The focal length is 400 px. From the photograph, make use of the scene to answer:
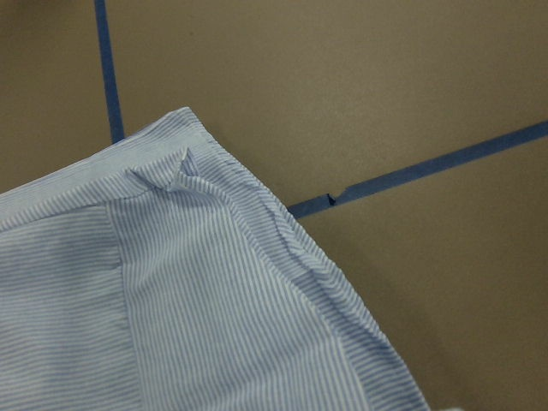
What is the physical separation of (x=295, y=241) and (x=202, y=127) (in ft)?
0.378

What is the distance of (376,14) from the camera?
1.023 feet

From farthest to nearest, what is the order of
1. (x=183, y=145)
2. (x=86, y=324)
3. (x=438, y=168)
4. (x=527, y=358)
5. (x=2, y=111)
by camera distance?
1. (x=2, y=111)
2. (x=183, y=145)
3. (x=438, y=168)
4. (x=86, y=324)
5. (x=527, y=358)

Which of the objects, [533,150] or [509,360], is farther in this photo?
[533,150]

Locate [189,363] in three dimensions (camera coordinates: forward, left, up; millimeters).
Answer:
(201, 43, -81)

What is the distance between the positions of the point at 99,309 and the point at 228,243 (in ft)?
0.274

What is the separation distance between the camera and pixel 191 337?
20.5 cm

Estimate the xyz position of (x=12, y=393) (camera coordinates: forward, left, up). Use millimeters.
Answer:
(210, 140, -101)

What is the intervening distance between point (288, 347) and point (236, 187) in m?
0.094

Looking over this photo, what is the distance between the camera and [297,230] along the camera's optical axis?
0.716ft

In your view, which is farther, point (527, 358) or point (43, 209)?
point (43, 209)

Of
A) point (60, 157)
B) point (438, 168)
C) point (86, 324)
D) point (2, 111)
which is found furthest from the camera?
point (2, 111)

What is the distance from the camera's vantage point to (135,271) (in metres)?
0.228

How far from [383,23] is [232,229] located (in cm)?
20.8

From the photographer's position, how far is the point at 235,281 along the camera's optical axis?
20.8 cm

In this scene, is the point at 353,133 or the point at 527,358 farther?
the point at 353,133

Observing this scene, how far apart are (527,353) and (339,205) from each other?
123 millimetres

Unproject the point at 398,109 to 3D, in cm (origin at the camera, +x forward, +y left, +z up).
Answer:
(26.9, -8.4, 6.5)

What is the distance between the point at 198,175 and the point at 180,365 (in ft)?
0.350

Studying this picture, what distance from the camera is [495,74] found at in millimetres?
270

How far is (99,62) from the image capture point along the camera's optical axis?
33.2 centimetres

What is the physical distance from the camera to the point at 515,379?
19.0 cm

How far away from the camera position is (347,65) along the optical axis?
0.293m
